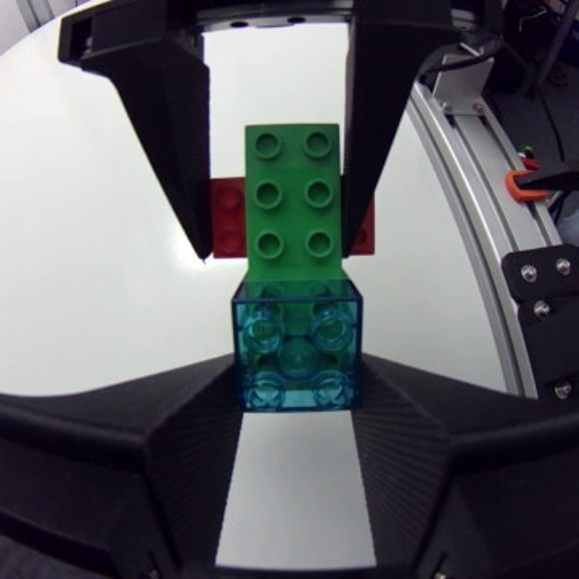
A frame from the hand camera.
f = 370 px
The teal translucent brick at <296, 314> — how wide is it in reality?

My estimate is 3.0 centimetres.

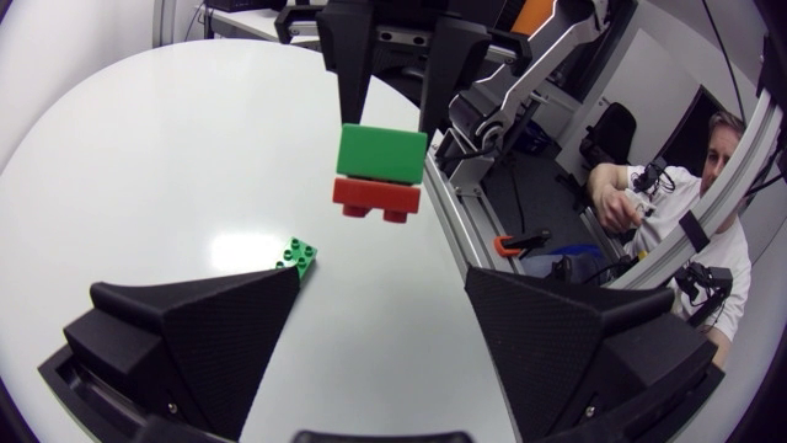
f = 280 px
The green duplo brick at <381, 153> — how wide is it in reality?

My estimate is 1.8 centimetres.

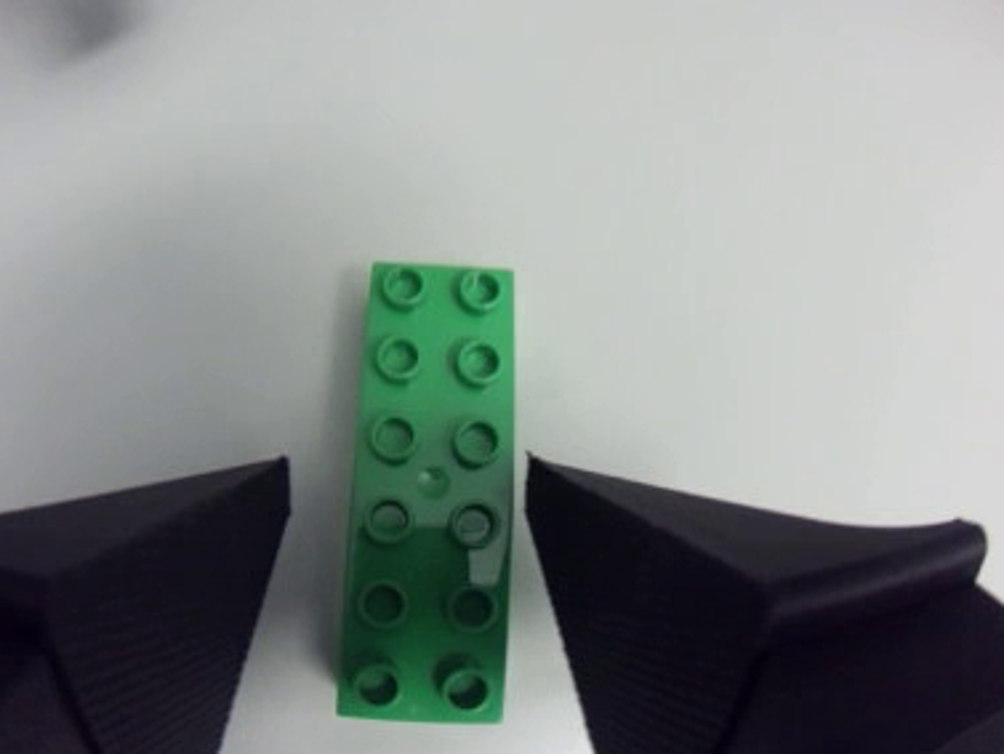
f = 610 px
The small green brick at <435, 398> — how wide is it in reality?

My estimate is 3.1 centimetres.

